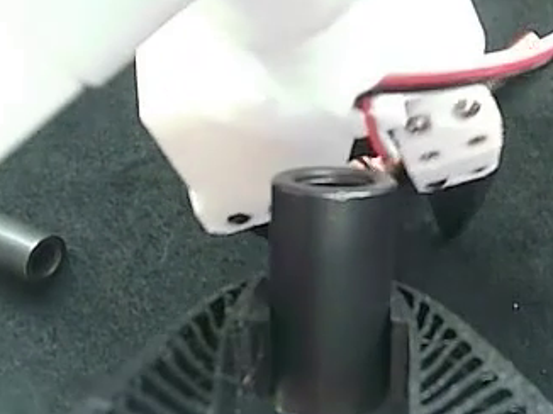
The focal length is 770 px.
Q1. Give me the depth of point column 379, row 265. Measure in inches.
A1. 4.4 in

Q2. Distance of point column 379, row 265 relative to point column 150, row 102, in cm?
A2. 4.8 cm

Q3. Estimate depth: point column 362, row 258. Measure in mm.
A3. 111 mm

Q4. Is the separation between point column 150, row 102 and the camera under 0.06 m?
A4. No

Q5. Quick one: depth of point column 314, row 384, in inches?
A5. 4.5 in

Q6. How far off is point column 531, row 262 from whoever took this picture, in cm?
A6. 22.7 cm

